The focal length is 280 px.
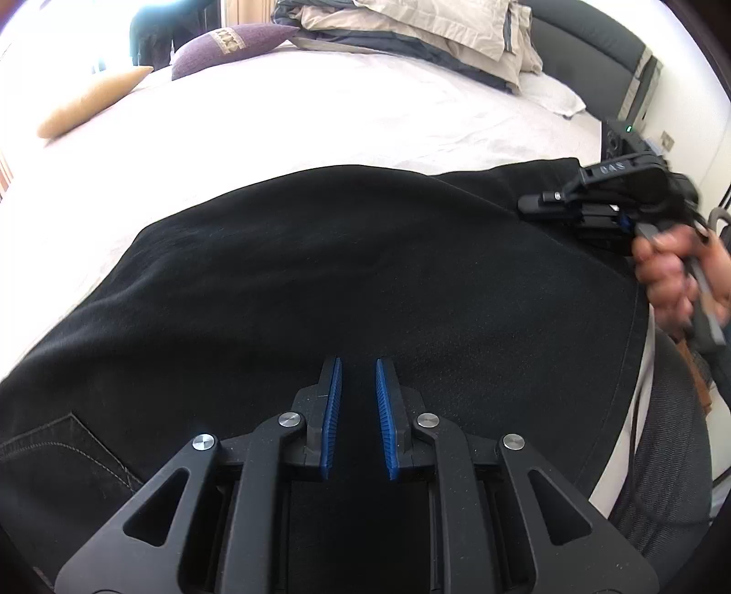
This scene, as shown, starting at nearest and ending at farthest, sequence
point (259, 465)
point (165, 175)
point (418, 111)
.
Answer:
1. point (259, 465)
2. point (165, 175)
3. point (418, 111)

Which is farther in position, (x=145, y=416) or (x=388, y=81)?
(x=388, y=81)

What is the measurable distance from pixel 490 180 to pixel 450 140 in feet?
0.608

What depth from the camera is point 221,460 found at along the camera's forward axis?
0.063 metres

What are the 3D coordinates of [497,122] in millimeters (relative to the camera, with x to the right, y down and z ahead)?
(276, -353, 442)

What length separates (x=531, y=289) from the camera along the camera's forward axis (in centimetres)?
17.3

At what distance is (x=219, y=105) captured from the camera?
0.390 metres

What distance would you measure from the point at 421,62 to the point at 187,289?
1.084m

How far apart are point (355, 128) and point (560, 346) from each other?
1.127 feet

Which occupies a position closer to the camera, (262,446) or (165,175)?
(262,446)

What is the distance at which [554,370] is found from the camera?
14.5 centimetres

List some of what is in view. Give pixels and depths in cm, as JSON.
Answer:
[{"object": "bed", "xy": [320, 114], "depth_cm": 35.5}]

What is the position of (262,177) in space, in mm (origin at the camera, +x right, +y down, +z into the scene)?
(-96, -122, 257)

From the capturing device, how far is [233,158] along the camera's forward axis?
0.913ft

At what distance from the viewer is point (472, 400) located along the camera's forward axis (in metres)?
0.131

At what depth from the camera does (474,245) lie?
0.182m

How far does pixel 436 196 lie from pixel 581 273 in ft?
0.451

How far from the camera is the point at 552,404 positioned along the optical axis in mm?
135
